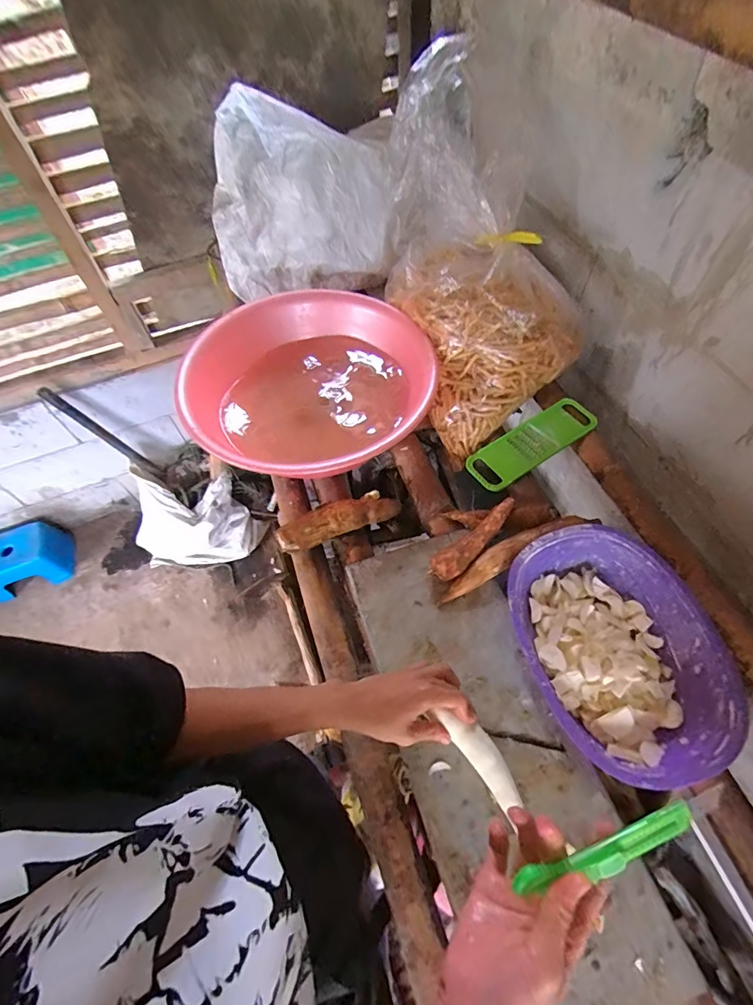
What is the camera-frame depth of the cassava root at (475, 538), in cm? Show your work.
Edges: (430, 572), (514, 505)
Actual size across the view ≈ 15.7 cm
Size in pixels = sqrt((514 - 430)^2 + (572 - 505)^2) = 107 px
Focal length ≈ 450 px
Depth = focal length * actual size / size in pixels = 450 * 15.7 / 107 = 66.0 cm
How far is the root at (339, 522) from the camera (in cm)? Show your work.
Edges: (279, 544), (396, 500)
Actual size across the view ≈ 18.8 cm
Size in pixels = sqrt((396 - 279)^2 + (544 - 500)^2) = 125 px
Depth = focal length * actual size / size in pixels = 450 * 18.8 / 125 = 67.7 cm
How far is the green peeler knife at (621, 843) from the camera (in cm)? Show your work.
Edges: (515, 893), (718, 804)
Actual size across the view ≈ 16.3 cm
Size in pixels = sqrt((718 - 515)^2 + (893 - 804)^2) = 222 px
Depth = focal length * actual size / size in pixels = 450 * 16.3 / 222 = 33.0 cm
